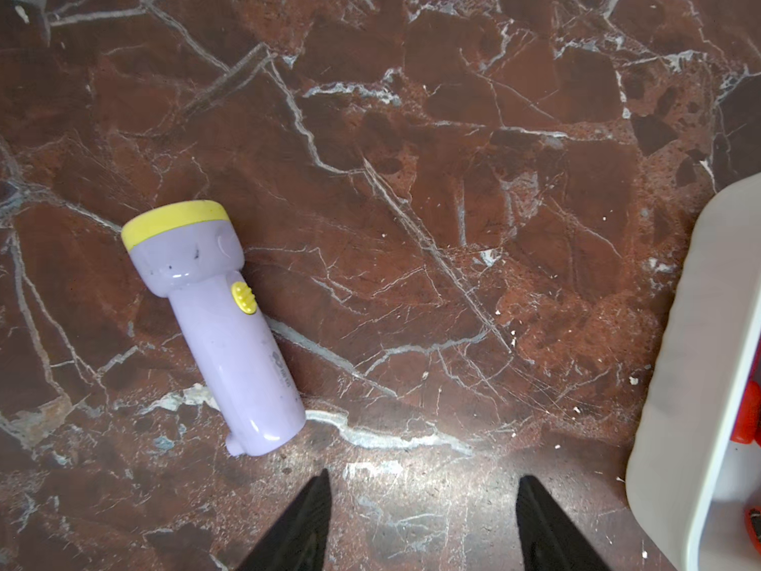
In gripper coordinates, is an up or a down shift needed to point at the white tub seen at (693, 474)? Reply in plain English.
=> In the gripper frame, the vertical direction toward the white tub seen at (693, 474) is down.
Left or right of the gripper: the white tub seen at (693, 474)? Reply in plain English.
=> From what I can see, right.
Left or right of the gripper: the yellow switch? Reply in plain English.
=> From what I can see, left.
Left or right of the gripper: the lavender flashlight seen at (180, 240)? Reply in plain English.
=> From what I can see, left.
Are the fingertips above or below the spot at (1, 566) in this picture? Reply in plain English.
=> The fingertips appear above the spot at (1, 566) in the picture.
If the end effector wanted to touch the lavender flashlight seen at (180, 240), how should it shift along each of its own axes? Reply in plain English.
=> The gripper should go 11.1 cm left, 4.1 cm up and 8.8 cm forward.
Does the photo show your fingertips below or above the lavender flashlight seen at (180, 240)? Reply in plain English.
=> In the photo, the fingertips are below the lavender flashlight seen at (180, 240).
